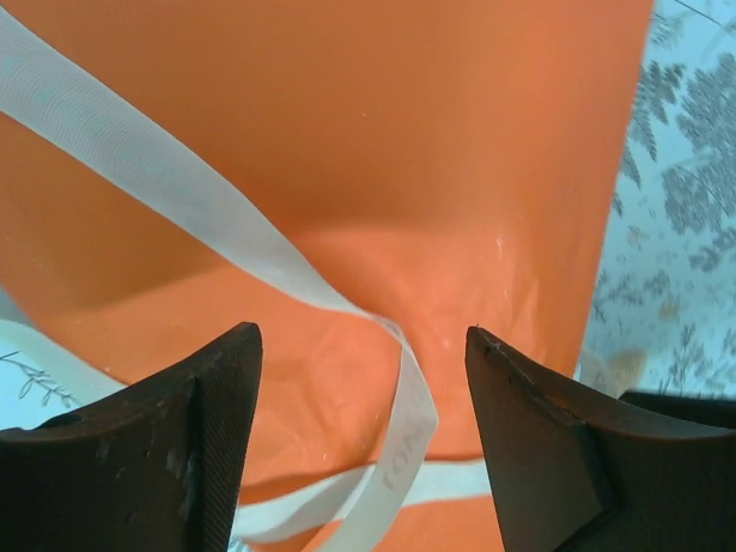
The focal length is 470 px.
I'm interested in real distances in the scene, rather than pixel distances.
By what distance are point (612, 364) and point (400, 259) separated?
0.180m

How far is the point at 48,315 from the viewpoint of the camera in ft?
0.574

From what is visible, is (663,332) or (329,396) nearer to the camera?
(329,396)

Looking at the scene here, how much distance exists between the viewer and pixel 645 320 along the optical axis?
308 mm

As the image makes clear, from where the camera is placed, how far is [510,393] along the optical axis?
10.2 cm

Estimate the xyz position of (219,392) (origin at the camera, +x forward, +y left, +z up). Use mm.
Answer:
(106, 34, -26)

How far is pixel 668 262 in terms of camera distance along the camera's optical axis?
30.3 cm

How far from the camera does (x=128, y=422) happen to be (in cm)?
7.2

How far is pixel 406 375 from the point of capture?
0.231 m

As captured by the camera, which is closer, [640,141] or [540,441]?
[540,441]

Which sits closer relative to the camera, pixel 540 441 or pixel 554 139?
pixel 540 441

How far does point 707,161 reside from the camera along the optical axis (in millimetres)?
293

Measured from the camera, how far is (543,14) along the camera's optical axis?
0.703 ft

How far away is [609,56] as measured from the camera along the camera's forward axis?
0.792ft

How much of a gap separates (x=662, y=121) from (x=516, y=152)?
110 mm

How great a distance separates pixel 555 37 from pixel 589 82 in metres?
0.034

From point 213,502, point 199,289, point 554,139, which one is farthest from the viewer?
point 554,139

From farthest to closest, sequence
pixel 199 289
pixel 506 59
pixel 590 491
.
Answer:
pixel 506 59 → pixel 199 289 → pixel 590 491

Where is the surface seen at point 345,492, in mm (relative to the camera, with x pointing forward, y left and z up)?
(226, 11, -105)

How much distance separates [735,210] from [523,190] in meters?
0.183

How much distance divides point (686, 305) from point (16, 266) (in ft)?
1.242

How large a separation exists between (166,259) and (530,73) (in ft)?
0.602

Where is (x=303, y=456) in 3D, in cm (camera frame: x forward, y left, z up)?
(22.1, 3.1, -8.6)
